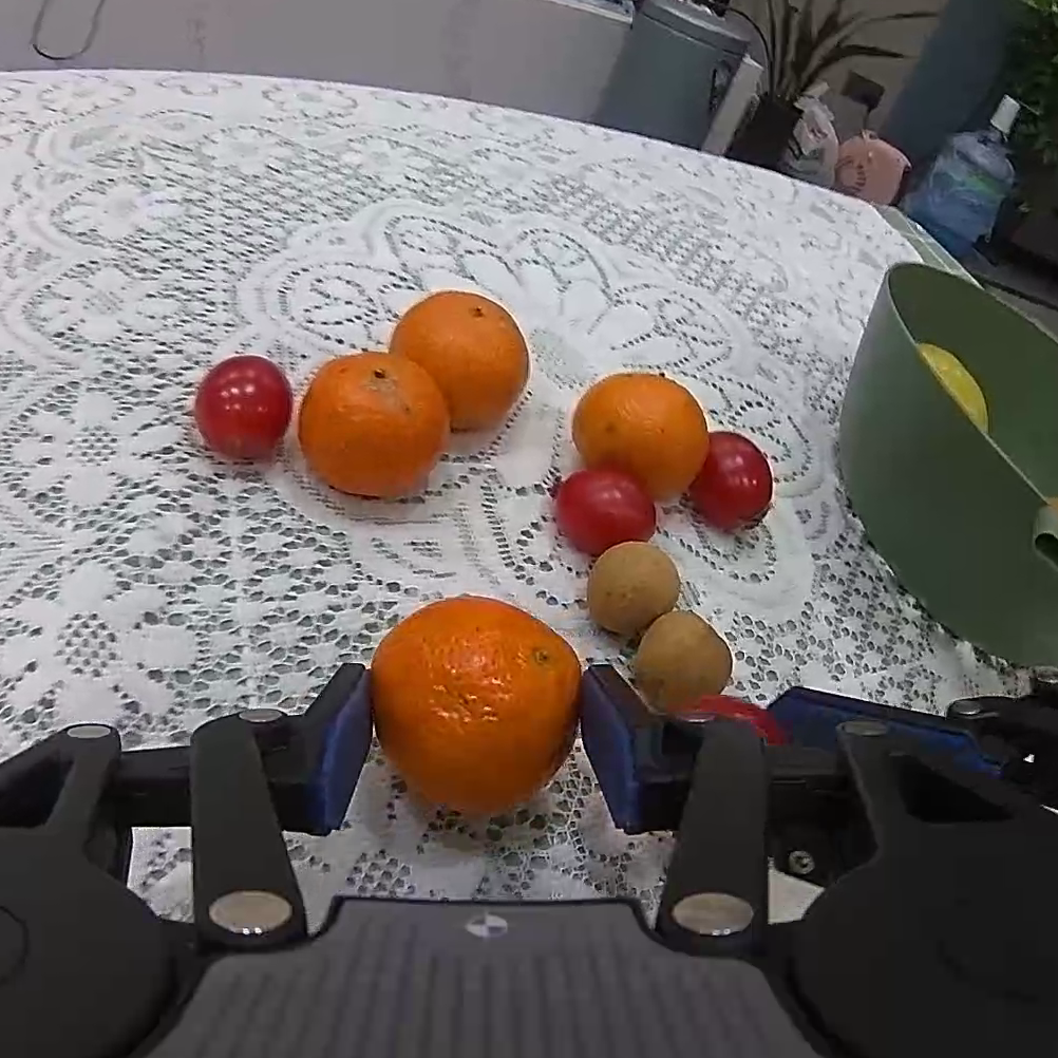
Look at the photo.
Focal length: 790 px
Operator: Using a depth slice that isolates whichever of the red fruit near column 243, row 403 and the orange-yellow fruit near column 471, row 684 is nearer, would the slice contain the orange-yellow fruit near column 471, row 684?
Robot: yes
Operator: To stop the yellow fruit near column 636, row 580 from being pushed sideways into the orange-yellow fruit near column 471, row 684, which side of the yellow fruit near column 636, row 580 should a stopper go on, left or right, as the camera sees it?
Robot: left
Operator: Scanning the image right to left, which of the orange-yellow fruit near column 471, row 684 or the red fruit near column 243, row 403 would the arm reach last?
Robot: the red fruit
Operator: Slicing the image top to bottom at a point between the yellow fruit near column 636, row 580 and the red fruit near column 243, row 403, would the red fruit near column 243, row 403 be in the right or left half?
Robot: left
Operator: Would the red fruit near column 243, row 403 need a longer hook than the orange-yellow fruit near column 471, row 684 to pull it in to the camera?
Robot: yes
